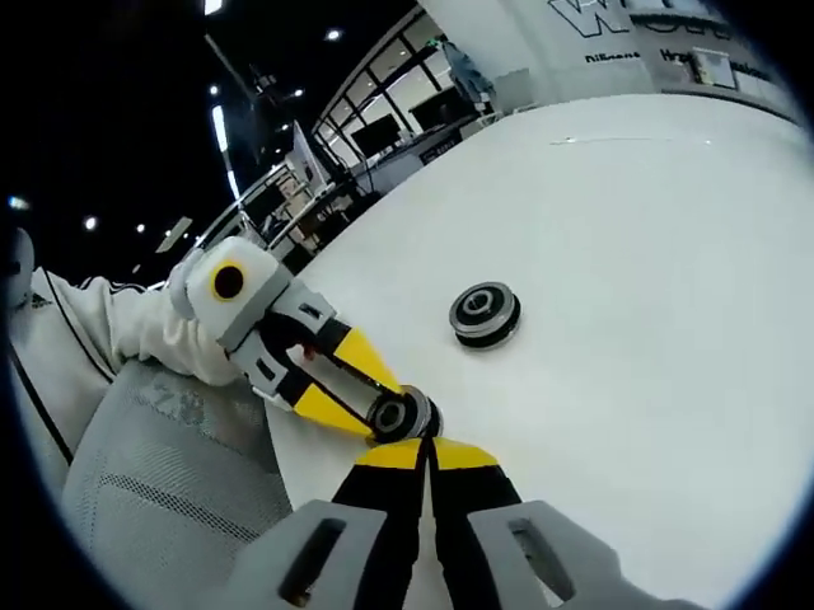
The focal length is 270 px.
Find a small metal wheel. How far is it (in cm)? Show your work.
Pixel: (485, 317)
Endpoints: (453, 328), (519, 302)
Span in the image = √((519 − 453)² + (328 − 302)²) = 71 px
Physical span ≈ 4.2 cm
Distance from the camera = focal length × physical span / span in the image = 270 × 4.2 / 71 = 16.0 cm
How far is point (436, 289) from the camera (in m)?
0.229
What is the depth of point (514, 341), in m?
0.148
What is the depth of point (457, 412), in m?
0.136
